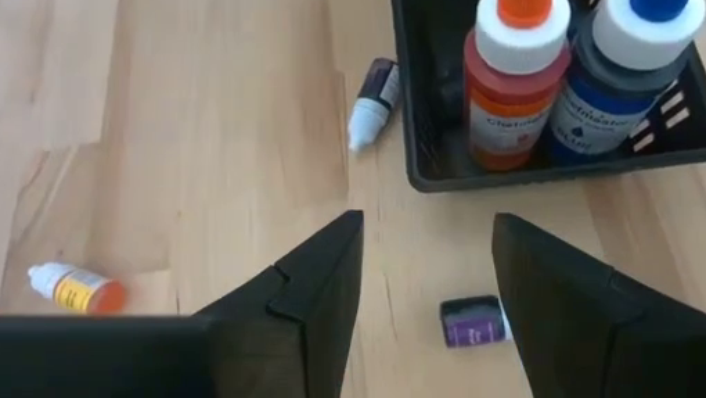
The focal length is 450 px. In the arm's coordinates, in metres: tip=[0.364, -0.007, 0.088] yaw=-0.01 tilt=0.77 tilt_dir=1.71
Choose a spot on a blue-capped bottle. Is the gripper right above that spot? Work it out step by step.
Blue-capped bottle: at (634, 39)
Going straight down, the gripper lands at: (451, 279)
Gap right in the picture: about 0.058 m
Gap up in the picture: about 0.055 m
Picture right, in the arm's axes = (cos(yaw), sin(yaw)) = (cos(-0.01), sin(-0.01)) = (1.000, -0.010)
Picture up, in the arm's axes = (-sin(yaw), cos(yaw)) = (0.010, 1.000)
Move = gap right * picture right + gap up * picture up = 0.058 * (1.000, -0.010) + 0.055 * (0.010, 1.000) = (0.059, 0.054) m
Goal = tip + move = (0.364, -0.007) + (0.059, 0.054) = (0.423, 0.047) m
Distance to move = sqrt(0.059^2 + 0.054^2) = 0.080 m
Lined up (within 0.02 m)? 0.080 >= 0.02, so no
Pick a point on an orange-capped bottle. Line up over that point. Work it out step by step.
Orange-capped bottle: at (517, 53)
Going straight down, the gripper lands at: (451, 279)
Gap right in the picture: about 0.025 m
Gap up in the picture: about 0.052 m
Picture right, in the arm's axes = (cos(yaw), sin(yaw)) = (cos(-0.01), sin(-0.01)) = (1.000, -0.010)
Picture up, in the arm's axes = (-sin(yaw), cos(yaw)) = (0.010, 1.000)
Move = gap right * picture right + gap up * picture up = 0.025 * (1.000, -0.010) + 0.052 * (0.010, 1.000) = (0.026, 0.052) m
Goal = tip + move = (0.364, -0.007) + (0.026, 0.052) = (0.390, 0.045) m
Distance to move = sqrt(0.026^2 + 0.052^2) = 0.058 m
Lined up already (within 0.02 m)? 0.058 >= 0.02, so no
